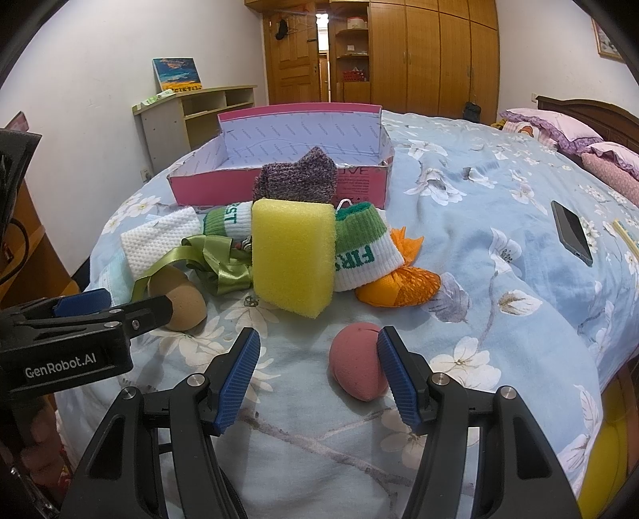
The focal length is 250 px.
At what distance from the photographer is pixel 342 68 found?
2423mm

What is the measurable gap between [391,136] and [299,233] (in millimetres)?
495

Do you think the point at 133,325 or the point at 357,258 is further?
the point at 357,258

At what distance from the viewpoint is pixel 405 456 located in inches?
3.68

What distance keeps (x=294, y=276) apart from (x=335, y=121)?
297mm

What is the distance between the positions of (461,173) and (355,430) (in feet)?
1.189

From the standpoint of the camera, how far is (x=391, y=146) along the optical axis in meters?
0.265

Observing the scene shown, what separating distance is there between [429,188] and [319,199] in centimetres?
14.1

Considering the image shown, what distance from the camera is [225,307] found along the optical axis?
17.4 cm

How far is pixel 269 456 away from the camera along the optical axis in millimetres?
95

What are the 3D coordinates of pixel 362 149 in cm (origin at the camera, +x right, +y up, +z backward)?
(6.8, 19.0, -35.8)

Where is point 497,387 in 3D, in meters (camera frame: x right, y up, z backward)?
(0.108, -0.072, -0.107)

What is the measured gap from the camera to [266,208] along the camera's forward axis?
0.486 feet

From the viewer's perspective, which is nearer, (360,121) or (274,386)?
(274,386)

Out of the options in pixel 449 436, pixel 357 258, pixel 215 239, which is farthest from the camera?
pixel 215 239

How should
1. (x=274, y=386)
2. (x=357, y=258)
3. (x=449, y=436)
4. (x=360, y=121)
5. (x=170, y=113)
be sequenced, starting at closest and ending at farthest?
(x=449, y=436)
(x=274, y=386)
(x=357, y=258)
(x=360, y=121)
(x=170, y=113)

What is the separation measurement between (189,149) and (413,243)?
1.504 meters

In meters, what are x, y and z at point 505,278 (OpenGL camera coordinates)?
(0.150, -0.008, -0.158)

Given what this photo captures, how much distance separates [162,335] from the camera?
0.142m

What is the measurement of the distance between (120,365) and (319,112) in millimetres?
384

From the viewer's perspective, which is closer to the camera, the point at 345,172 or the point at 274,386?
the point at 274,386

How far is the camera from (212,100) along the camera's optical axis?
4.556 feet

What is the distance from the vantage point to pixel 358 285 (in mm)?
164
